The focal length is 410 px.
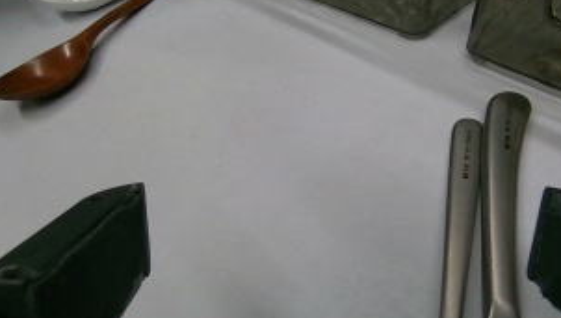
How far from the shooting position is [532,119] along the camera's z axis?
17.3 centimetres

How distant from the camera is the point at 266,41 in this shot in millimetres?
253

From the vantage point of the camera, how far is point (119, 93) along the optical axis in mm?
242

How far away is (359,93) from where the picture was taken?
20.4 cm

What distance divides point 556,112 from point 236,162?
0.474 feet

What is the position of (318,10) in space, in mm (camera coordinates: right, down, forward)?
(26, -99, 269)

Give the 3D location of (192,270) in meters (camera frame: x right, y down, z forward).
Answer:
(-0.033, 0.042, 0.151)

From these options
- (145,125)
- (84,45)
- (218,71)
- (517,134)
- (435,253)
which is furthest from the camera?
(84,45)

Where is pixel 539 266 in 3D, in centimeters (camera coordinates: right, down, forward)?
(5.4, 2.3, 8.1)

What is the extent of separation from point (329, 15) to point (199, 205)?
0.158m

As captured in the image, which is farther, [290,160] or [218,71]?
[218,71]

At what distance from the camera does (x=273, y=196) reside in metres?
0.169

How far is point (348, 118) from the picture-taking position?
0.634 ft

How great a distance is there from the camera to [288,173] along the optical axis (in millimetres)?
176

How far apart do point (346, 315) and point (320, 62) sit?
0.145 meters

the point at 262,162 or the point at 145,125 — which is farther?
the point at 145,125

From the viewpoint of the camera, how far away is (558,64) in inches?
6.89

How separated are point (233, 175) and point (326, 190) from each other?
1.69 inches

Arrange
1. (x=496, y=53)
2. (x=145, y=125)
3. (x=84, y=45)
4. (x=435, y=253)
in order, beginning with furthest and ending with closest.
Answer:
(x=84, y=45)
(x=145, y=125)
(x=496, y=53)
(x=435, y=253)

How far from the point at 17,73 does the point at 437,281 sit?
0.849ft

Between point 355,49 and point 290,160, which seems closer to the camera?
point 290,160

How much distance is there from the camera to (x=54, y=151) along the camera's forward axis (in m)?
0.215

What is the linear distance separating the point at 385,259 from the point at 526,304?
4.5 centimetres
